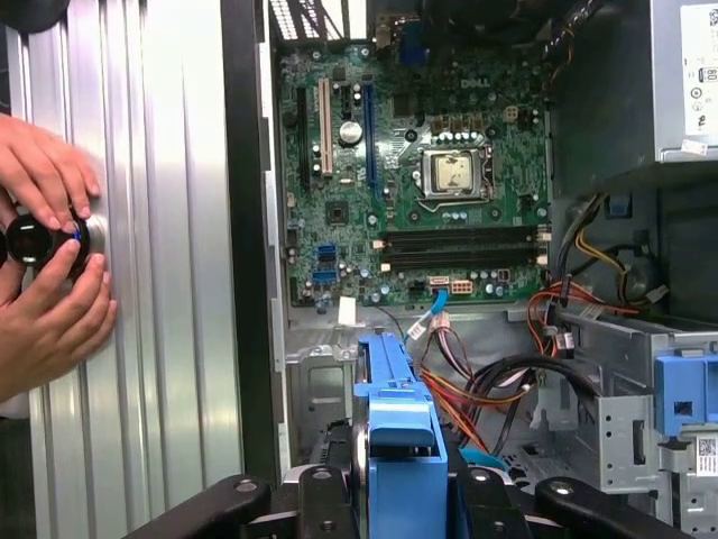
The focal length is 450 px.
The motherboard at (415, 185) measures 248 mm across.
The photo places the motherboard at (415, 185) at a depth of 414 mm.
